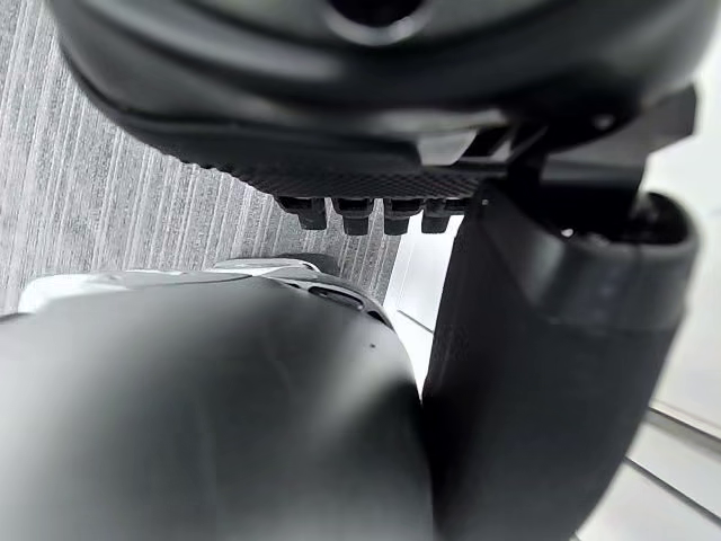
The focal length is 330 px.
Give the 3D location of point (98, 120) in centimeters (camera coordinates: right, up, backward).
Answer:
(-42.7, 25.8, -51.8)

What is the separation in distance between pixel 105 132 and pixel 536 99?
26.98 inches

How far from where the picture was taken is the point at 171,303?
77 mm

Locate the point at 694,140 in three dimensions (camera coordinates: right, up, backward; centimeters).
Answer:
(15.0, 6.9, -15.5)

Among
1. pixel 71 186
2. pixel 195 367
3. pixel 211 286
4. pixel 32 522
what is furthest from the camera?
pixel 71 186

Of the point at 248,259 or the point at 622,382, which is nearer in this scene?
the point at 622,382

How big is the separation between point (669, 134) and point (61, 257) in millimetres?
763

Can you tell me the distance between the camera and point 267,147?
0.206ft

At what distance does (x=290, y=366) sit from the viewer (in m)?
0.069

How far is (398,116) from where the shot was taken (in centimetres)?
5.1

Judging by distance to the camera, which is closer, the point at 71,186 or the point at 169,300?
the point at 169,300

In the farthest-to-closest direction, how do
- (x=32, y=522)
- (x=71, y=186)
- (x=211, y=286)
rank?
(x=71, y=186), (x=211, y=286), (x=32, y=522)

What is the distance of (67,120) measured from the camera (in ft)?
1.673

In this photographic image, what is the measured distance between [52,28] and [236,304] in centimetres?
71.1

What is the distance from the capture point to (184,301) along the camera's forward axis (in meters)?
0.078

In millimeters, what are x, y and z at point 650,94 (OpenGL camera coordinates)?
(37, 26, -45)

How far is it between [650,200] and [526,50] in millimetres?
28

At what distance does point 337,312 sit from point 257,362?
3.2cm

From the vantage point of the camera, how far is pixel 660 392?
0.469 ft

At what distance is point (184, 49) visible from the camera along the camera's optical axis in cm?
4.5

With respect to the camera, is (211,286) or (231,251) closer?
(211,286)

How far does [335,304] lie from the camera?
102 millimetres
